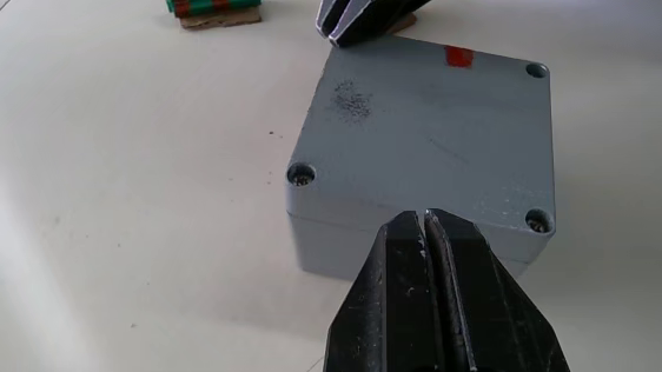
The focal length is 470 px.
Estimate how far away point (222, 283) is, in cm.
16.9
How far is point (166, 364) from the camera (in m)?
0.152
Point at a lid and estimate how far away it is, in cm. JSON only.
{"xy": [430, 132], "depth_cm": 14.2}
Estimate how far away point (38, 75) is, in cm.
21.8
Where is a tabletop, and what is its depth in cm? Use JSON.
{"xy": [143, 214], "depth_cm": 18.1}
